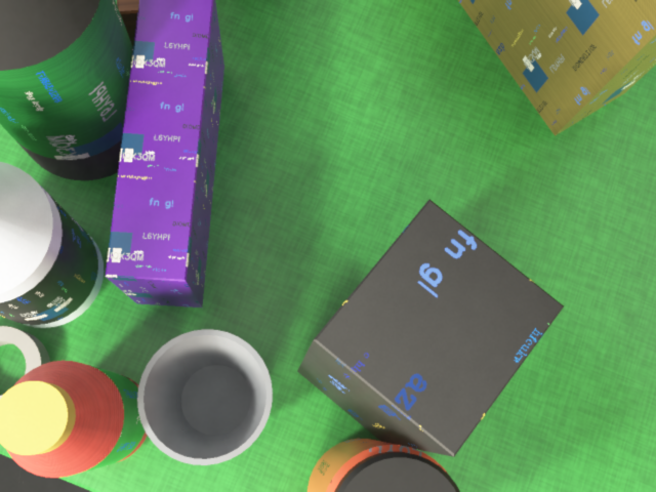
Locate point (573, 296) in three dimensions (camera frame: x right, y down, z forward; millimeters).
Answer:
(163, 34, 485)

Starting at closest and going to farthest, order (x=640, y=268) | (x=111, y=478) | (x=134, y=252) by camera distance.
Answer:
(x=134, y=252)
(x=111, y=478)
(x=640, y=268)

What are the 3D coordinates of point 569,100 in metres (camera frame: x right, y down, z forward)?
(0.156, -0.094, 0.473)

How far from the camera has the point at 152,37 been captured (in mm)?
405

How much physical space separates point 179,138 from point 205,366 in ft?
0.471

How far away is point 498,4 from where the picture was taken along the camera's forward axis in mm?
486

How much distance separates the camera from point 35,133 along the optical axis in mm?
400

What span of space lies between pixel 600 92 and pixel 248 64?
23.1cm

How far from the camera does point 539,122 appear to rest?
512mm

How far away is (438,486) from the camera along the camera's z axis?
31.0 centimetres

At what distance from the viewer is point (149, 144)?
39.1cm

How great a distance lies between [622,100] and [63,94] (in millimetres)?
377

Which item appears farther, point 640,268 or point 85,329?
point 640,268

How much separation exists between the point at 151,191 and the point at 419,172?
192 mm

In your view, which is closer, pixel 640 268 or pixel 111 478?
pixel 111 478

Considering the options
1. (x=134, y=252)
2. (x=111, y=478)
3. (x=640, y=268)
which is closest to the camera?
(x=134, y=252)

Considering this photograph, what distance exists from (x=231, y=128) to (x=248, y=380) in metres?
0.169

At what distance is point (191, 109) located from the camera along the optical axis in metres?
0.397

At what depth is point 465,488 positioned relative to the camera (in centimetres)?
45.1

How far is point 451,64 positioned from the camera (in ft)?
1.698

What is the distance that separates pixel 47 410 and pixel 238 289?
0.177 metres

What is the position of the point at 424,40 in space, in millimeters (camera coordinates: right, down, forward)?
(69, -146, 520)
